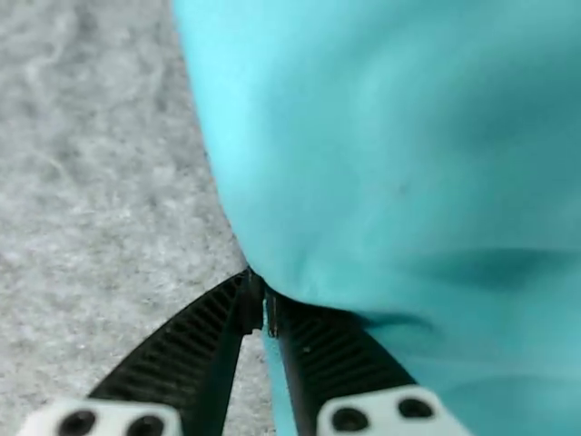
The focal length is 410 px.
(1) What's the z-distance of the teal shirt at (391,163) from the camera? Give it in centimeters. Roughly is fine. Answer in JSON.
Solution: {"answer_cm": 9}
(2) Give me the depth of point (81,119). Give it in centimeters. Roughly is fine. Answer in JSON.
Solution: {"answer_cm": 9}
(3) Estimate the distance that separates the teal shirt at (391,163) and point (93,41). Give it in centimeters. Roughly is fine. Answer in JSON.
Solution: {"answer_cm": 7}
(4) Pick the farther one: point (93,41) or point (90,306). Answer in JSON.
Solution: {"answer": "point (90,306)"}
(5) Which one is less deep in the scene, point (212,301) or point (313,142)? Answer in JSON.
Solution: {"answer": "point (313,142)"}
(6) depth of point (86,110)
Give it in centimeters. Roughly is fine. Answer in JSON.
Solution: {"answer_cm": 9}
